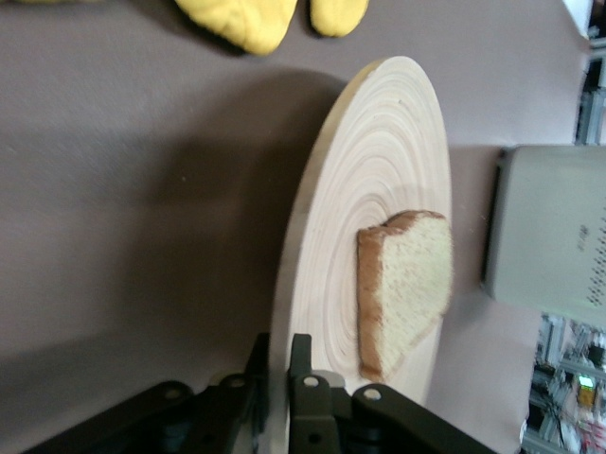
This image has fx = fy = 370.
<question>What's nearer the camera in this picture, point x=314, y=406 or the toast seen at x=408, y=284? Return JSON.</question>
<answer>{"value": "point x=314, y=406"}</answer>
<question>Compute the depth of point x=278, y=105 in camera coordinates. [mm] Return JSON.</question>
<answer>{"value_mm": 213}</answer>
